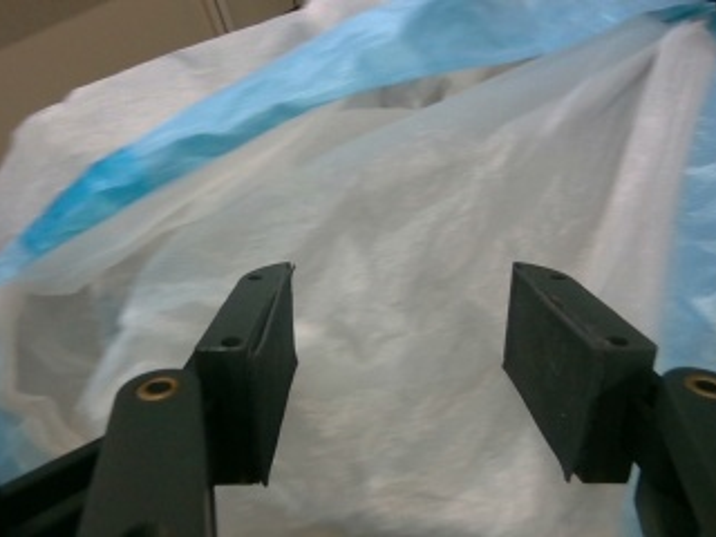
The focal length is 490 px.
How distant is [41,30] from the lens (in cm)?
115.3

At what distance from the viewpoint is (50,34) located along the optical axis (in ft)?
3.830

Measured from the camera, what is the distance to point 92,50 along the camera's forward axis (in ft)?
4.096

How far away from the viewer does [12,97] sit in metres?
1.185

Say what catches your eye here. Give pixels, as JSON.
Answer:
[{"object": "bag", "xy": [406, 168]}]

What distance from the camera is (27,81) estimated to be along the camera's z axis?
1.189 metres

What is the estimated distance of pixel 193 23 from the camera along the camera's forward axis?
54.39 inches
